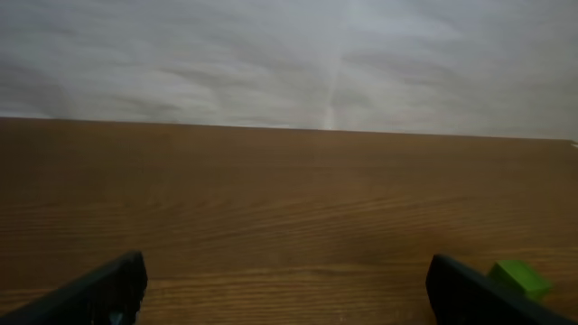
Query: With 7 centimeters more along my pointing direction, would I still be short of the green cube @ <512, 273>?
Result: yes
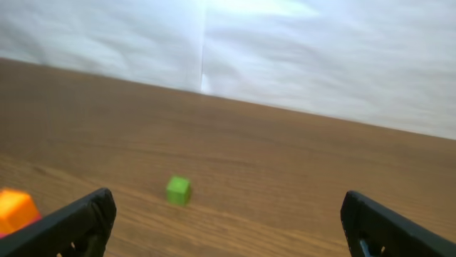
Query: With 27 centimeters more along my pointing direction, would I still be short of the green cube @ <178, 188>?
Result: no
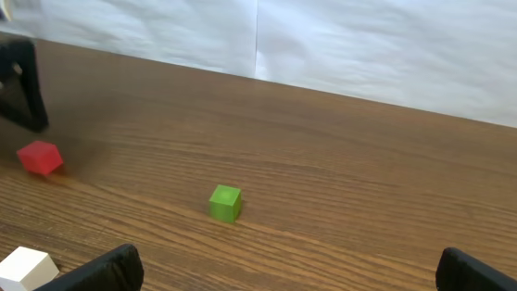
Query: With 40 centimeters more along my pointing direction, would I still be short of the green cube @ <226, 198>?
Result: no
